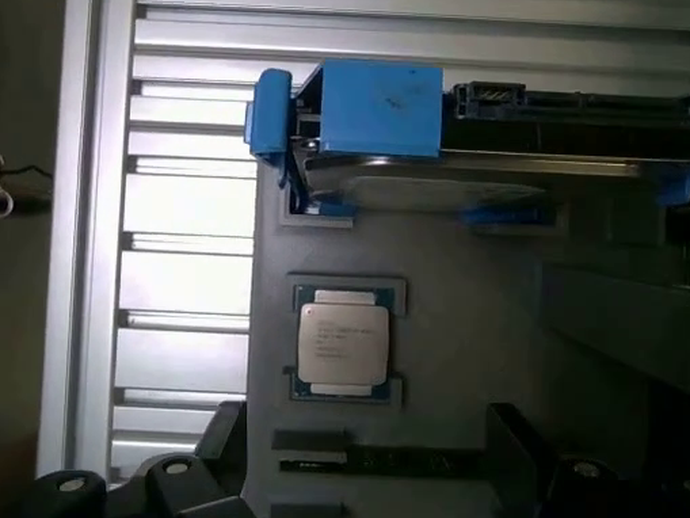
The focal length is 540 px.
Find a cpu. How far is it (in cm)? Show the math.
Position in the image: (345, 338)
Edge pixels: (343, 292), (343, 395)
Size in pixels = 395 - 292 = 103 px
True size: about 4.7 cm
Depth = focal length * true size / size in pixels = 540 * 4.7 / 103 = 24.6 cm
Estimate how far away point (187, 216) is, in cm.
26.6
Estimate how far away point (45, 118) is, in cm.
101.6
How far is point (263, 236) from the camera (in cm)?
25.6
